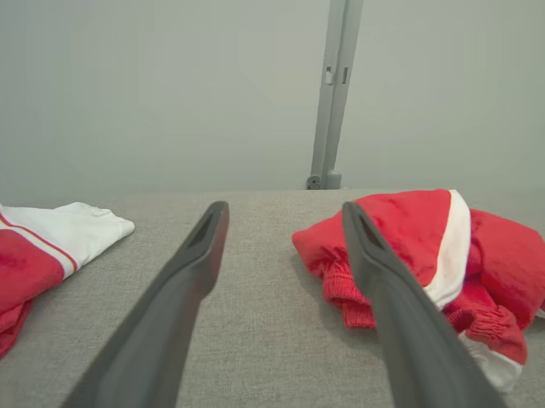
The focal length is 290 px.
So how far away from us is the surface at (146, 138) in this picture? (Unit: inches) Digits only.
25.8
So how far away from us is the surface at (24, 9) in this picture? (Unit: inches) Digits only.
19.7
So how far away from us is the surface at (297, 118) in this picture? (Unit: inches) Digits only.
26.5
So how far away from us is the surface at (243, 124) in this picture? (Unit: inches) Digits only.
26.2
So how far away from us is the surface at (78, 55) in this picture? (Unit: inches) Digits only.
21.7
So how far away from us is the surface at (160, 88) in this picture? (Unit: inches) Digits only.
23.7
